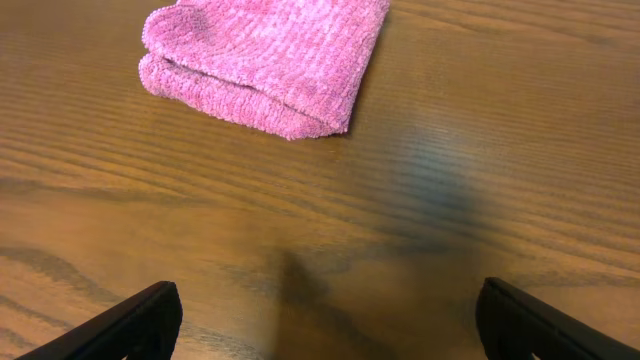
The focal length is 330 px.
| the pink cloth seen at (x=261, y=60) offset from the gripper tips along pointing direction | 15.6 cm |
| left-right and up-down from the gripper axis to the pink cloth | Left by 4.0 cm / up by 4.9 cm |
